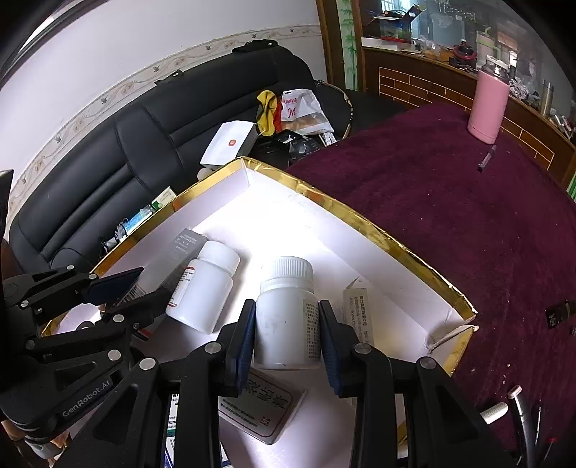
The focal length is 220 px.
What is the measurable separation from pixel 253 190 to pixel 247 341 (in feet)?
0.501

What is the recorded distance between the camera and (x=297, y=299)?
4.05 inches

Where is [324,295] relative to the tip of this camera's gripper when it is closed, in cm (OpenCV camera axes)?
(2.7, -0.4, 2.1)

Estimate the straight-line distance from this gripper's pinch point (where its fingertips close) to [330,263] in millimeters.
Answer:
52

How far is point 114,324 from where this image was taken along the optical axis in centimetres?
8.9

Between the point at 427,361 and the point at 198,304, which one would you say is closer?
the point at 427,361

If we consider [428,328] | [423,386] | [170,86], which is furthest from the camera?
[170,86]

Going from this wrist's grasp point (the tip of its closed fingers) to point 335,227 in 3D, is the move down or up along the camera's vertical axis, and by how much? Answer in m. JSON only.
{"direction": "up", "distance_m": 0.052}

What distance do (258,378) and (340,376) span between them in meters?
0.047

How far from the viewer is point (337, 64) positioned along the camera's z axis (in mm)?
1026

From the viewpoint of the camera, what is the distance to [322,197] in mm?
155

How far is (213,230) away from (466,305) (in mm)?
206

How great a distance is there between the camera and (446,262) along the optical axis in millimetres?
153

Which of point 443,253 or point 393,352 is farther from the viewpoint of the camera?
point 443,253

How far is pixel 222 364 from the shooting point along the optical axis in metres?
0.073

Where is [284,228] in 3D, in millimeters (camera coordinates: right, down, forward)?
(0, -17, 183)

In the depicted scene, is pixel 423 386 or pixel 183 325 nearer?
pixel 423 386

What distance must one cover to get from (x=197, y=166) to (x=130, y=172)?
290 millimetres

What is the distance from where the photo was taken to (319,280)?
6.15 inches

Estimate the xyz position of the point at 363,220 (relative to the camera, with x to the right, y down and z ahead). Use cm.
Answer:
(5.0, -1.8, 13.5)

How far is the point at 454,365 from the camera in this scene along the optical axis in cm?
7.5

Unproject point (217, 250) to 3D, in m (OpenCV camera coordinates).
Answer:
(-0.048, 0.001, 0.152)

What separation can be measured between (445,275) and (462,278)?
0.018 m

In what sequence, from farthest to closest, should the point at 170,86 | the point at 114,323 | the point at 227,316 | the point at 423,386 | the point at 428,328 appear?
the point at 170,86 > the point at 227,316 > the point at 428,328 > the point at 114,323 > the point at 423,386

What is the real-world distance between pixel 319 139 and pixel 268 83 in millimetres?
411

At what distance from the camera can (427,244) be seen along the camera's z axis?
16.6 cm

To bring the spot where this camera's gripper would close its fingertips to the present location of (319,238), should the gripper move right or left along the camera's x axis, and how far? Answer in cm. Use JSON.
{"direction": "right", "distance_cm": 2.5}
